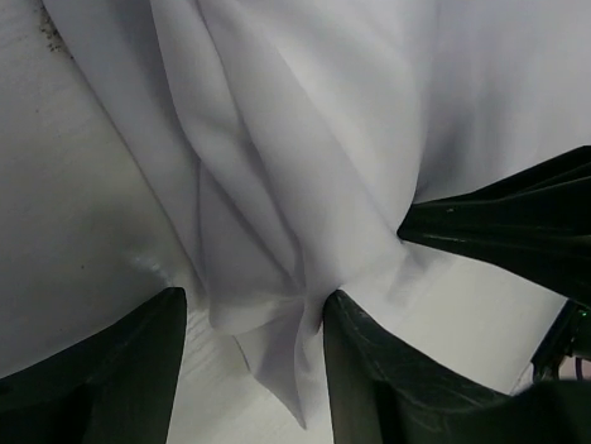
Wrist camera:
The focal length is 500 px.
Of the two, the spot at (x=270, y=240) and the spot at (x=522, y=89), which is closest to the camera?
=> The spot at (x=270, y=240), I think.
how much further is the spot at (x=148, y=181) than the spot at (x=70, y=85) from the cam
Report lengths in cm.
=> About 2.3 cm further away.
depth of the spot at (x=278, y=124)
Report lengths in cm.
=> Close to 11.9 cm.
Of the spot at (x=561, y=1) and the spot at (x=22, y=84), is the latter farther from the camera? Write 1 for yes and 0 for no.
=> 0
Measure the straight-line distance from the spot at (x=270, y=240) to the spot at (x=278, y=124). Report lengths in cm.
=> roughly 3.3 cm
